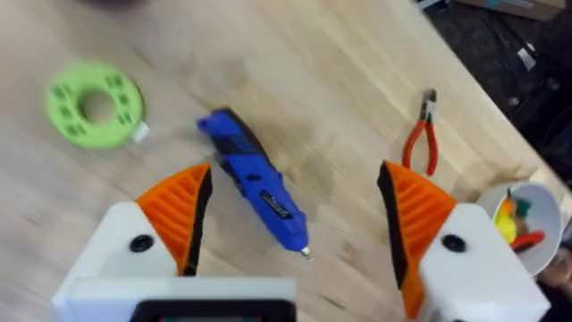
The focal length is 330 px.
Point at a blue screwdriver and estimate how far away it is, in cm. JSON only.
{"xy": [245, 162], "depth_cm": 38.7}
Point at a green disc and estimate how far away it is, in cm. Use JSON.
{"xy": [90, 77], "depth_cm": 34.2}
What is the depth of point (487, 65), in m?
1.684
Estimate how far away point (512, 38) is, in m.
1.710
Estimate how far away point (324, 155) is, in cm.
46.2
